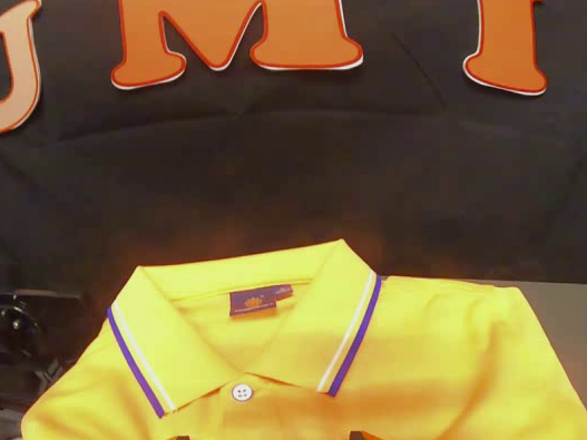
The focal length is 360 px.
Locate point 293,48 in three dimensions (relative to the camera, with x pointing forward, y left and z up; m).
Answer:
(0.516, -0.005, 0.314)

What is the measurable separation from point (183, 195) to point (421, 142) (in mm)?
422

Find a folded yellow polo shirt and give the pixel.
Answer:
(440, 380)

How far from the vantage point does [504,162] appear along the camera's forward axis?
0.585 metres

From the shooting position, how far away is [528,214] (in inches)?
24.68

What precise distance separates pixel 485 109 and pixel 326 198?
341 mm

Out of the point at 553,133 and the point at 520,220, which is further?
the point at 520,220

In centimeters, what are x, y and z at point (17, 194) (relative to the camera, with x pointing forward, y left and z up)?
(64.7, 60.1, 11.0)

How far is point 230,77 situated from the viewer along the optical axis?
1.764 feet

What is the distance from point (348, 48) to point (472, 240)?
0.457 metres

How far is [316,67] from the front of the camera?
0.529m

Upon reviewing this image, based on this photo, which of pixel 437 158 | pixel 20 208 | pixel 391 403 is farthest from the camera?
pixel 20 208

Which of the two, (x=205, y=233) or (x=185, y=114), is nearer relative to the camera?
(x=185, y=114)

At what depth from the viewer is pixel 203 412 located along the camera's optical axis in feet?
0.449

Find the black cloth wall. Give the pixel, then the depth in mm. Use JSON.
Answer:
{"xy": [329, 178], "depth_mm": 614}

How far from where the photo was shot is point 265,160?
0.602m

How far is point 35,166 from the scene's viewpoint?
0.614m

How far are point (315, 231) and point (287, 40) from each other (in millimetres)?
384

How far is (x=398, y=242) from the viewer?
0.667 metres
